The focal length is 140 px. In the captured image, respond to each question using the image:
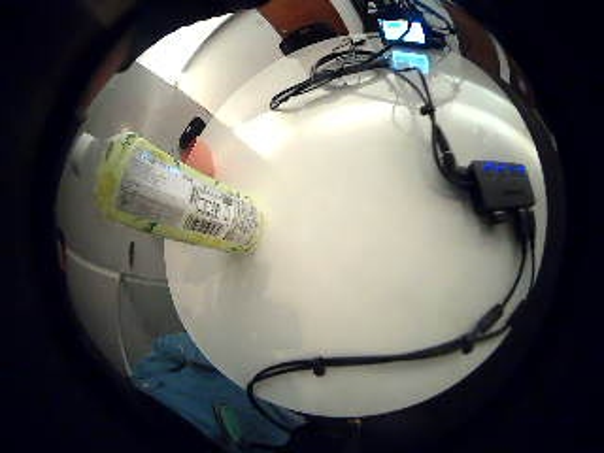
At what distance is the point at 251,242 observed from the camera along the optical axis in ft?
0.478
